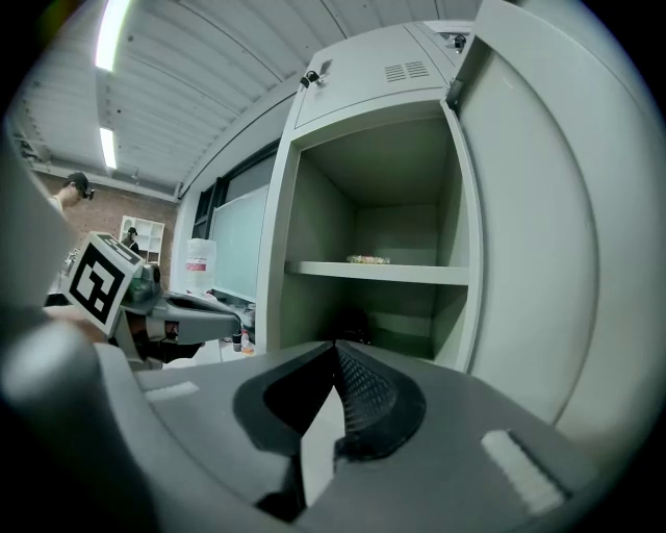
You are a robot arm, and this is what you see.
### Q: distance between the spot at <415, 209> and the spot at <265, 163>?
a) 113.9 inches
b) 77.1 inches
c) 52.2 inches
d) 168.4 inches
b) 77.1 inches

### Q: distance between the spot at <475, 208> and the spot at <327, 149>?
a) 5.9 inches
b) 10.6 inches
b) 10.6 inches

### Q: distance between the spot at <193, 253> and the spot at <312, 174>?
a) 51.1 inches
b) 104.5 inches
a) 51.1 inches

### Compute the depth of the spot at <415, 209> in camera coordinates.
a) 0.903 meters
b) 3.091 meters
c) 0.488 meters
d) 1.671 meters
c) 0.488 meters

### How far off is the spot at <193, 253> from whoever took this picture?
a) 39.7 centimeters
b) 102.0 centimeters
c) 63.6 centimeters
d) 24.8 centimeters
b) 102.0 centimeters

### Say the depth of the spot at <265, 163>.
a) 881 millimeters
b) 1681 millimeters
b) 1681 millimeters

